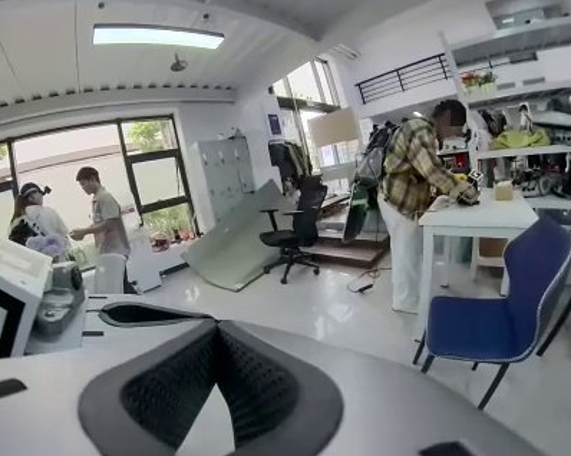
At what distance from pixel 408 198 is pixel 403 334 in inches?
34.33

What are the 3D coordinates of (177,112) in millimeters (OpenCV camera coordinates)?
(-1687, -1932, 3006)

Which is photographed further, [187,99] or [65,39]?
[187,99]

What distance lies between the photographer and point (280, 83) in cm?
512.6

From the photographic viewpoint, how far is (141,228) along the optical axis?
2405mm

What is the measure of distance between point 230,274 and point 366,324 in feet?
5.26

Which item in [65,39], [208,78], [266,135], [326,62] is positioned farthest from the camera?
[326,62]

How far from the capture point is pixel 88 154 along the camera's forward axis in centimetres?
226.2

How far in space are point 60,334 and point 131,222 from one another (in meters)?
2.89

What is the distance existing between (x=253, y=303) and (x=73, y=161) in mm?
3204

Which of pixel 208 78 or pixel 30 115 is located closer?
pixel 30 115

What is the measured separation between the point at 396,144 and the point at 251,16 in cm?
180.2

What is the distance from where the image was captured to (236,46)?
231.0 cm

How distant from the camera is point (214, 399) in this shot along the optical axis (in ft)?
3.53

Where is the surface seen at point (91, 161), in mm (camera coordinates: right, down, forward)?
(-2808, -1009, 2304)

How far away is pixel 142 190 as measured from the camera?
9.619ft

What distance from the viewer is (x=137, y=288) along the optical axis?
8.121 ft

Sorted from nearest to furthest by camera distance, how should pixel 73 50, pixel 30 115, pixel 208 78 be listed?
pixel 73 50
pixel 30 115
pixel 208 78

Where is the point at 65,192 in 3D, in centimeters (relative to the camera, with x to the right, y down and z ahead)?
(-306.4, -49.5, 205.8)

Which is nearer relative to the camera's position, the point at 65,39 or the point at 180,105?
the point at 65,39

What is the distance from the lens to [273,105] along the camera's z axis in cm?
448.6

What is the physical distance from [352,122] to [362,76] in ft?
15.81

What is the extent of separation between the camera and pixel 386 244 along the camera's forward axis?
2704mm
